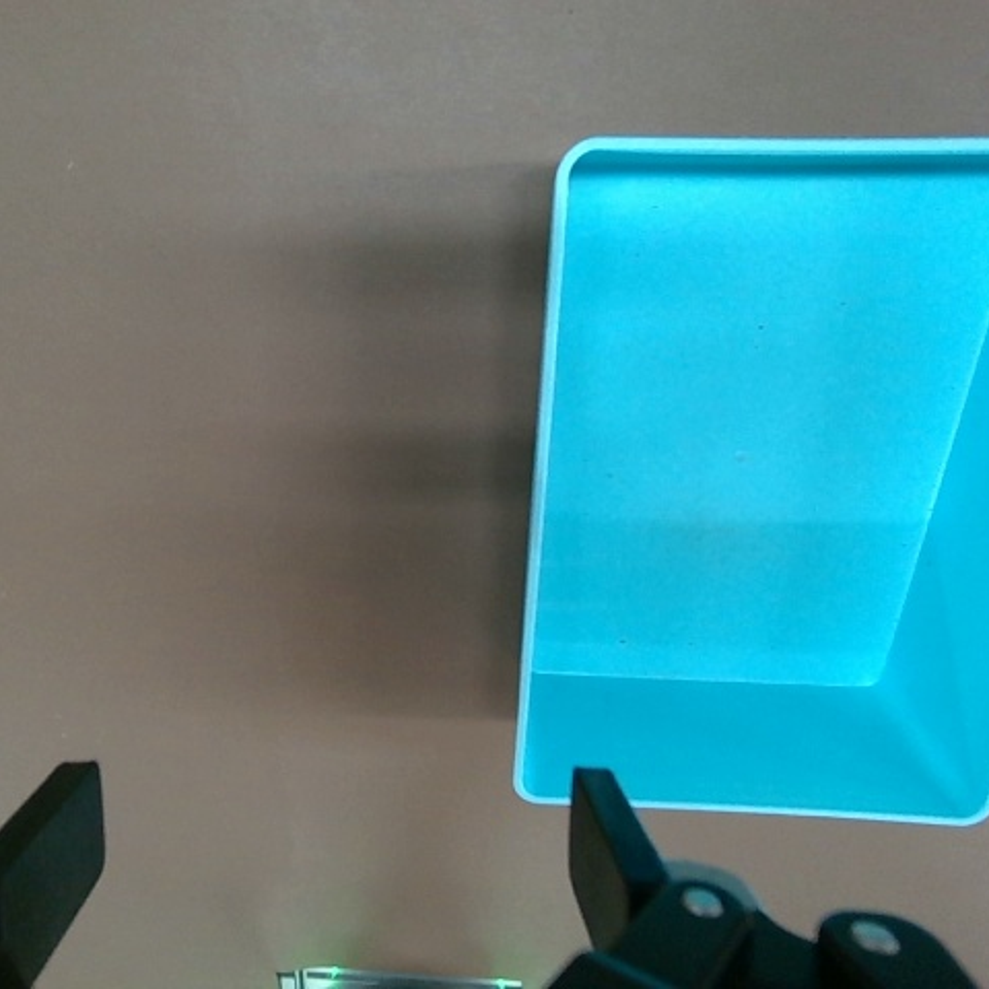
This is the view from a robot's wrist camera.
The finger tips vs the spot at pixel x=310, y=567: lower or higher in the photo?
Lower
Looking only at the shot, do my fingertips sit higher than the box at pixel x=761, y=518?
No
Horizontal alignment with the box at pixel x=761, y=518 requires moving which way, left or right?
Right
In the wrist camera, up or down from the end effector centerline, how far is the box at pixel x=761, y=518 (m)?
0.014 m up
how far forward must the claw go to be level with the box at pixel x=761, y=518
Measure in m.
About 0.291 m
